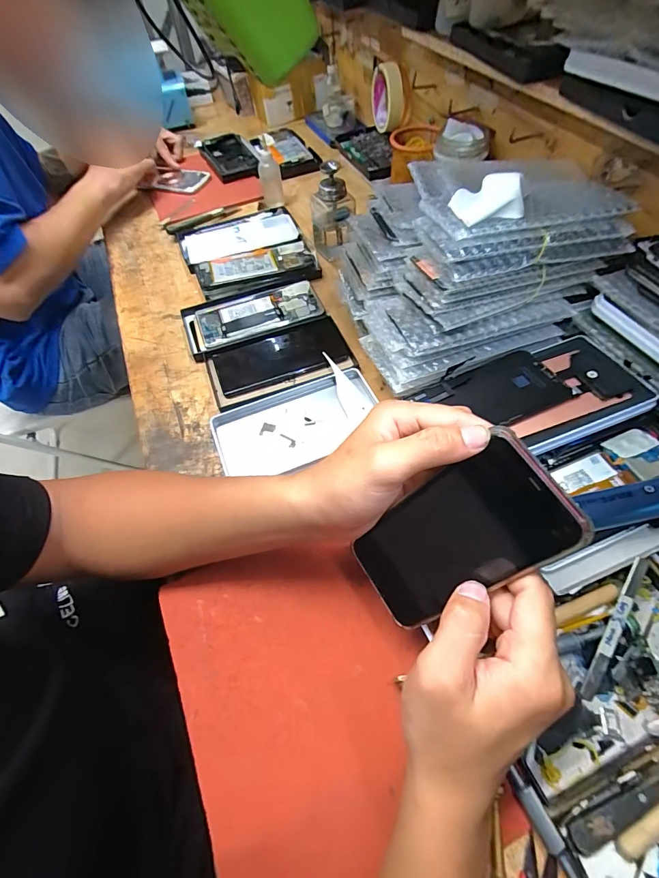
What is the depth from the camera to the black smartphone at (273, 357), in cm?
48.6
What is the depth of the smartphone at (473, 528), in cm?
24.9
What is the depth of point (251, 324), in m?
0.514
